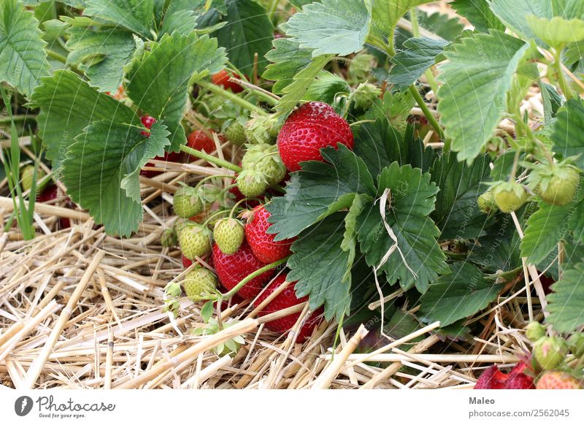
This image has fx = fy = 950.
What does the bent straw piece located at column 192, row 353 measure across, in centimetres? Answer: Probably around 0.5 cm.
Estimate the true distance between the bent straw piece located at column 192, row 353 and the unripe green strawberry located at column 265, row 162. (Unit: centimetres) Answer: Just about 11.3 cm.
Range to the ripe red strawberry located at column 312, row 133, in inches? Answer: It's roughly 19.5 in from the lens.
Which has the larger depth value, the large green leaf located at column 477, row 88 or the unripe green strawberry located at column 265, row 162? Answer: The unripe green strawberry, it's more distant.
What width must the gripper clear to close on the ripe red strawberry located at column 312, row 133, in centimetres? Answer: It's about 3.7 cm across.
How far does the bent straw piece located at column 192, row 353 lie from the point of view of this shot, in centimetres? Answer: The bent straw piece located at column 192, row 353 sits about 47.6 cm away.
